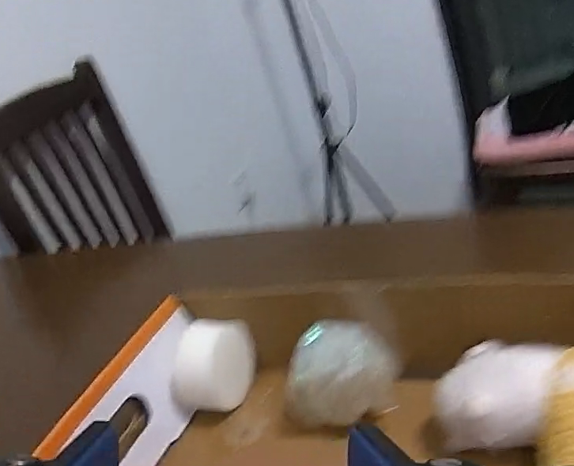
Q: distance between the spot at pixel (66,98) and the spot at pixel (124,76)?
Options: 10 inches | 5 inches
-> 10 inches
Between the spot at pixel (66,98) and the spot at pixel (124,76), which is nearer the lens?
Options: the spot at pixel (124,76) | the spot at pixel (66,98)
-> the spot at pixel (66,98)
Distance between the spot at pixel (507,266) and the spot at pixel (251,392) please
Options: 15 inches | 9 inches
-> 9 inches
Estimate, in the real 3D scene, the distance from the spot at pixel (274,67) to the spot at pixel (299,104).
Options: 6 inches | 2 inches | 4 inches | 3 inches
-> 6 inches
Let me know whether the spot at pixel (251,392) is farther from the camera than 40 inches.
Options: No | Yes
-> No
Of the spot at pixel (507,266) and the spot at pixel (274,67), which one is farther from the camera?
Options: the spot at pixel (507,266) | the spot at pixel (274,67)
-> the spot at pixel (274,67)
